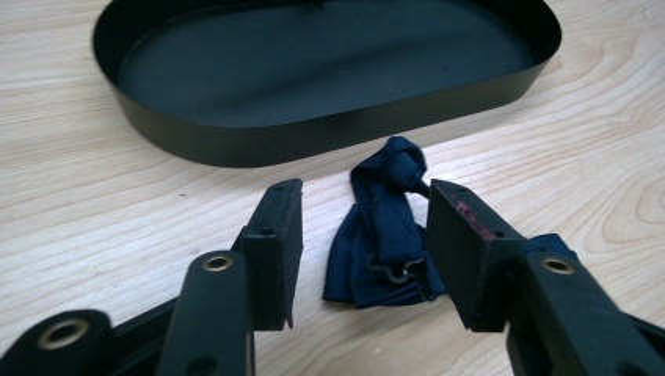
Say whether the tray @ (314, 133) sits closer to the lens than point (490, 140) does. yes
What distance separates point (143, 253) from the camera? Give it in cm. about 14.4 centimetres
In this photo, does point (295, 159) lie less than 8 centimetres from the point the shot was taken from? no
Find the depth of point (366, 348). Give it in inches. about 5.2 inches
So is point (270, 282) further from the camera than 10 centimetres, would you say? no
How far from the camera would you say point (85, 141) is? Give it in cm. about 17.2 centimetres
